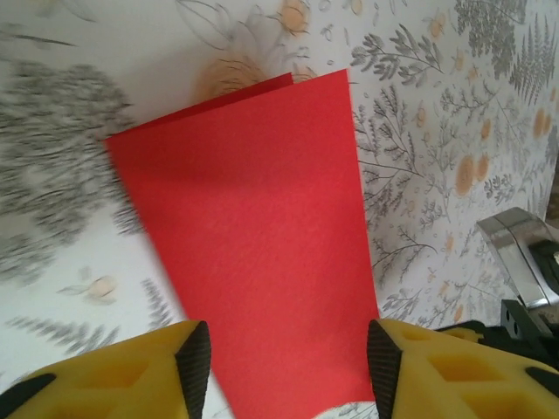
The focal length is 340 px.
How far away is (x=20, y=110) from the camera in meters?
0.103

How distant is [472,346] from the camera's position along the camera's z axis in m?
0.072

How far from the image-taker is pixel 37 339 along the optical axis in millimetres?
117

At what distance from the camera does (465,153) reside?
31.4cm

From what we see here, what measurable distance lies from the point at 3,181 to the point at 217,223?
7.1 centimetres

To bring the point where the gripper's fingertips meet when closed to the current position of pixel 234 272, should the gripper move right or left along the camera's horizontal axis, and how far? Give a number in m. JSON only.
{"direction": "left", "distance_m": 0.023}

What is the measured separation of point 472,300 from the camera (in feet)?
1.325

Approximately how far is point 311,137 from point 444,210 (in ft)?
0.690

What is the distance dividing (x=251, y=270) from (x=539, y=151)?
1.632ft

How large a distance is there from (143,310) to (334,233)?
0.094 meters

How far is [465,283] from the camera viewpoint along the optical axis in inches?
14.85

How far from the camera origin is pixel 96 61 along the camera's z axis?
113mm

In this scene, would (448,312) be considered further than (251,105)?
Yes

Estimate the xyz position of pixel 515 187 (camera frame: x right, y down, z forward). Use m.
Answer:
(0.299, -0.029, 0.432)

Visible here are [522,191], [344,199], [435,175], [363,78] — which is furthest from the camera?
[522,191]

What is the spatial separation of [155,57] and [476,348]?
0.134m

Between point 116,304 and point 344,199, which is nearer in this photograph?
point 116,304

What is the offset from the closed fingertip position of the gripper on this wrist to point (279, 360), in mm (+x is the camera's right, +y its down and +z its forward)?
(-4, 46, 87)

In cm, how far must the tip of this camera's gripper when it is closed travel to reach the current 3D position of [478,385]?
4.8

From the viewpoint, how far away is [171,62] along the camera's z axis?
0.129 m

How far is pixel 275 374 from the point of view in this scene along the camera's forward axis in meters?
0.183

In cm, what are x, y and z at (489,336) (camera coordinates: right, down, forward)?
(11.3, 6.9, 18.4)

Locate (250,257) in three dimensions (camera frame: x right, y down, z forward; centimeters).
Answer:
(-1.5, 2.2, 15.4)

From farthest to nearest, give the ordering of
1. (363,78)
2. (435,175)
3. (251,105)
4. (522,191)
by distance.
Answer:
(522,191) → (435,175) → (363,78) → (251,105)

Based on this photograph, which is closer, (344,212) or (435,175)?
(344,212)

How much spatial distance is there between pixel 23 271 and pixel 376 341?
0.113 m

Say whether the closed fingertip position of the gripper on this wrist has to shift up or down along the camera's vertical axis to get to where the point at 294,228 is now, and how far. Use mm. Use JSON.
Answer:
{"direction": "up", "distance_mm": 26}
